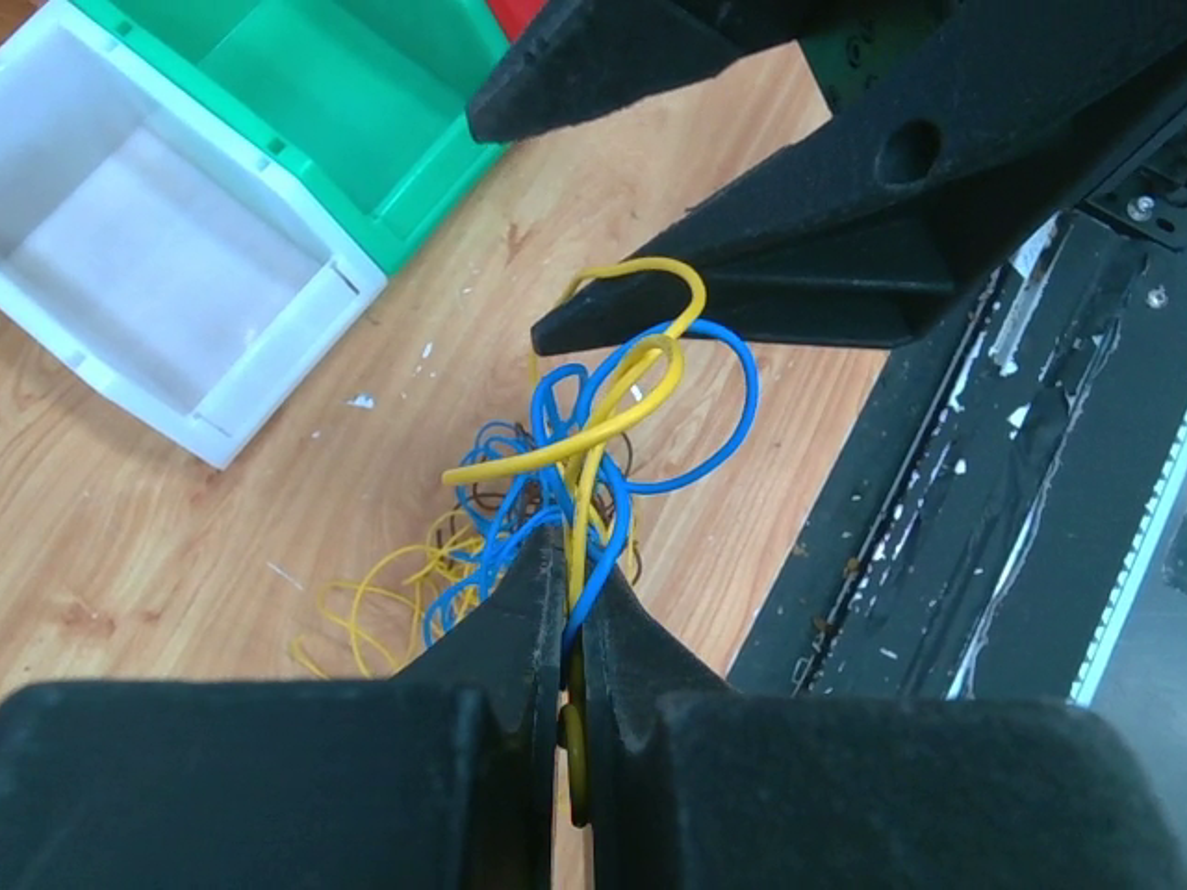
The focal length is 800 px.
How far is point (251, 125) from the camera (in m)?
0.344
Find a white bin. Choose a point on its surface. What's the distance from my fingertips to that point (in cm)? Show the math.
Where the fingertips would meet: pixel (572, 553), depth ≈ 14.9 cm
White bin: pixel (78, 190), depth ≈ 41.4 cm
Ahead = object depth - fingertip depth = 41.4 - 14.9 = 26.5 cm
Right of the fingertips ≈ -25.9 cm
Down from the fingertips ≈ -15.6 cm
Total distance = √(ahead² + right² + down²) = √(26.5² + (-25.9)² + (-15.6)²) = 40.2 cm
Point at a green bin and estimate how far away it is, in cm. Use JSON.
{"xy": [340, 78], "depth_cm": 43.4}
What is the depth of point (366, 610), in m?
0.389
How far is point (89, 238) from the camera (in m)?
0.411
